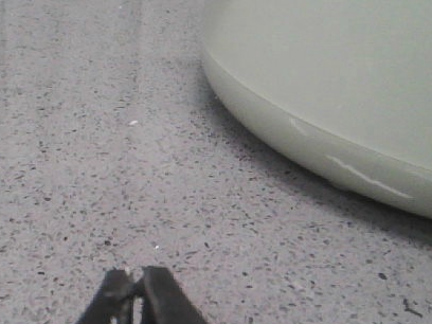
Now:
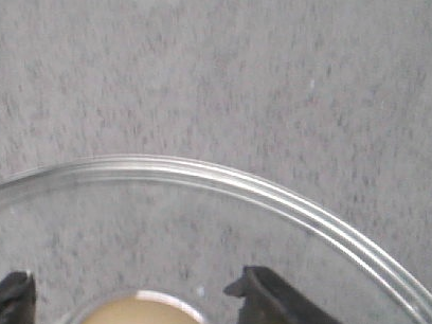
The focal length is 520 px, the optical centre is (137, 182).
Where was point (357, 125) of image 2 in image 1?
[60, 14]
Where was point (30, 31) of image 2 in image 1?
out of view
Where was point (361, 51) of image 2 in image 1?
out of view
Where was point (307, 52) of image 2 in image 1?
out of view
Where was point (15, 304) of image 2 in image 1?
on the gripper
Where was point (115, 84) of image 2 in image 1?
out of view
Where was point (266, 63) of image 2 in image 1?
out of view
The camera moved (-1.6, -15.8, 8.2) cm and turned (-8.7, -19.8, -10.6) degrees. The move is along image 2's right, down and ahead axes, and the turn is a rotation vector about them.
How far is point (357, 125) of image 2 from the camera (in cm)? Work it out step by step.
Same point in image 1: (60, 14)
Lens distortion: small
Corrected for the turn = (60, 14) rotated by (8.7, 19.8, 10.6) degrees = (285, -78)
Shift in y = -78 - 125 = -203 px
Pixels from centre = -78 - 182 = -260 px
Depth = (focal length * move down - pixels from centre * move ahead) / shift = (520 * (-15.8) - (-260) * 8.2) / (-203) = (-8216 - (-2132)) / (-203) = -6084 / (-203) = 30.0 cm
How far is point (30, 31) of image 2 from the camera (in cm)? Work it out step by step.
Same point in image 1: out of view, so can't triangulate
Depth by eye ~ 35.8 cm
